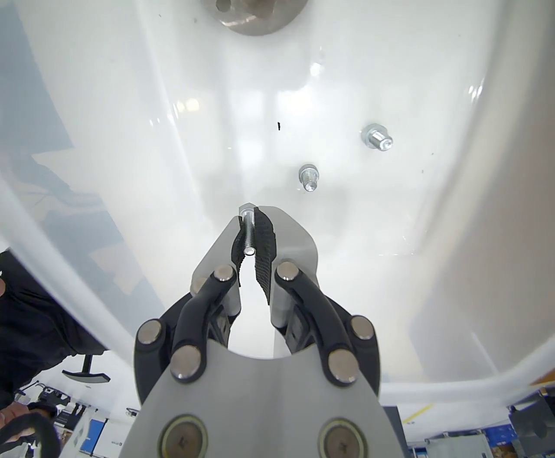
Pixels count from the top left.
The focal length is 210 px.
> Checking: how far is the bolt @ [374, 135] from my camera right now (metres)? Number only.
0.114
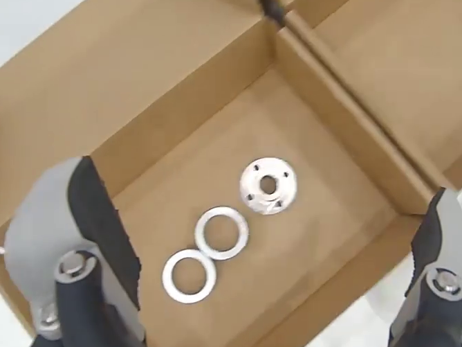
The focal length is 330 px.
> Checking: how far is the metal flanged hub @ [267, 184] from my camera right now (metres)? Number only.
0.331
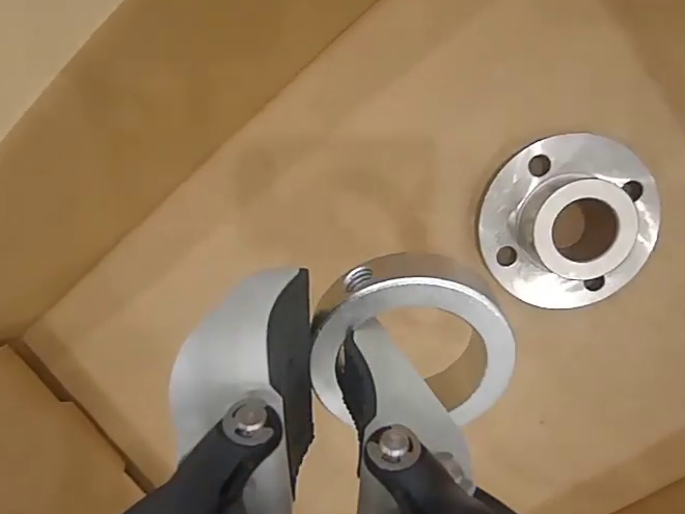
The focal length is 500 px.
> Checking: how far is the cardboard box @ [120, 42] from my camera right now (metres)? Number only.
0.117
